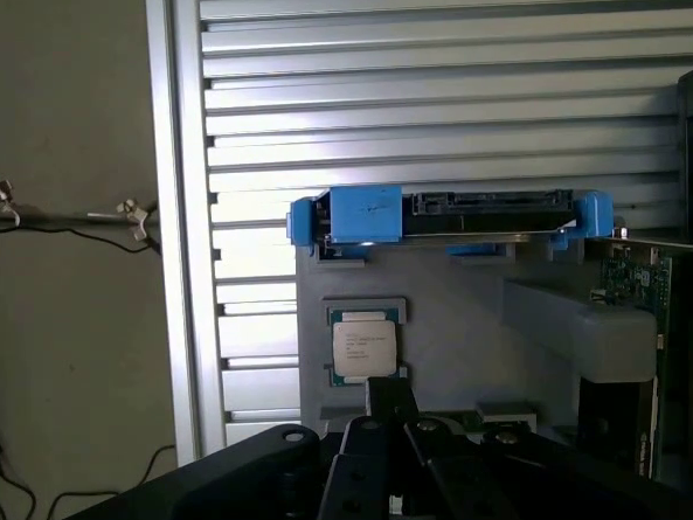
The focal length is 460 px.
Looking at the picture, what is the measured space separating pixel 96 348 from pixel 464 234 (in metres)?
1.230

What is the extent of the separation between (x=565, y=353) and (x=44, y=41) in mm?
1372

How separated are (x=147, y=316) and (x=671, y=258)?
1.145 meters

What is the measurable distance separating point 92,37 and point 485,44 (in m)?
1.148

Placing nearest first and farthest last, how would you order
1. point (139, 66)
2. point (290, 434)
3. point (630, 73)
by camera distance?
point (290, 434) → point (630, 73) → point (139, 66)

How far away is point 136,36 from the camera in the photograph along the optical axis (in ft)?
3.667

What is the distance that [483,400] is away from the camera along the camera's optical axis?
1.047ft

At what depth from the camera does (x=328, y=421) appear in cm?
30.2

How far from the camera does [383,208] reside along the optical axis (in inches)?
6.46

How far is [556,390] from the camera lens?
0.318 metres

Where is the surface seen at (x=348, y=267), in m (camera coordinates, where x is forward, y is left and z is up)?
(0.319, -0.002, -0.005)

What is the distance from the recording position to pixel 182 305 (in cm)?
32.8

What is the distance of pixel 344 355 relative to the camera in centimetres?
30.6

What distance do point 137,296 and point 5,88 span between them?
60.9 centimetres

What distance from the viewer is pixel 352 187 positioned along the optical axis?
16.5 cm

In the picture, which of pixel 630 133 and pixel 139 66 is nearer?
pixel 630 133

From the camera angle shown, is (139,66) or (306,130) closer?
(306,130)

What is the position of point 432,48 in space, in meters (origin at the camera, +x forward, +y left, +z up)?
(0.316, -0.060, 0.146)

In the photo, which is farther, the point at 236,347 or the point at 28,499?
the point at 28,499

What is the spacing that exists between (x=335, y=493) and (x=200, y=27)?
328mm

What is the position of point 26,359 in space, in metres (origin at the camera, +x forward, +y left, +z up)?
(1.178, 0.824, -0.256)

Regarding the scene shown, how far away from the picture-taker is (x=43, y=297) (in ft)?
3.826

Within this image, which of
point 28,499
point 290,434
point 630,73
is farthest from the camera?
point 28,499
